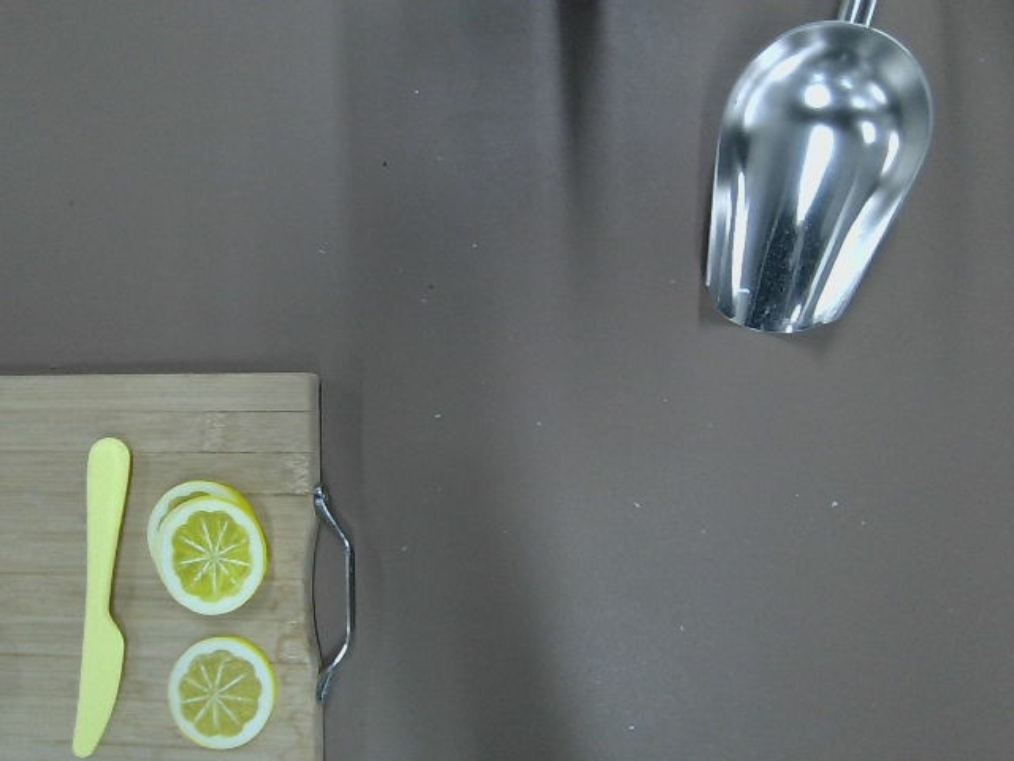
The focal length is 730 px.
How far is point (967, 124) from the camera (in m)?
0.38
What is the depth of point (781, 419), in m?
0.39
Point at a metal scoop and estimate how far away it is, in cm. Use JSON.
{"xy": [829, 111], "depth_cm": 35.3}
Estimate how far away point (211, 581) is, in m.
0.37
